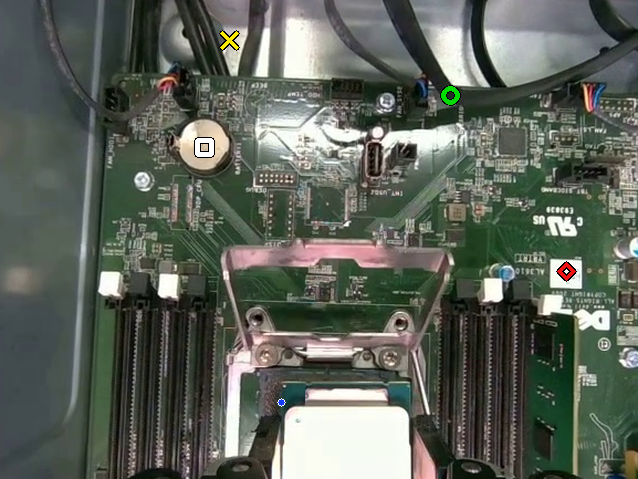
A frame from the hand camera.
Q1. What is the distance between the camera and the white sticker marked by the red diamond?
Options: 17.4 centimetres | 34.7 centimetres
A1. 17.4 centimetres

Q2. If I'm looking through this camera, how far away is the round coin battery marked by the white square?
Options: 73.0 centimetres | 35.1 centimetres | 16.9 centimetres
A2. 16.9 centimetres

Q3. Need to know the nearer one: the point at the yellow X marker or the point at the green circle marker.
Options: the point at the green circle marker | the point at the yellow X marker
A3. the point at the green circle marker

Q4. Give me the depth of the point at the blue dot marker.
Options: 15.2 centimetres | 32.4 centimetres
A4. 15.2 centimetres

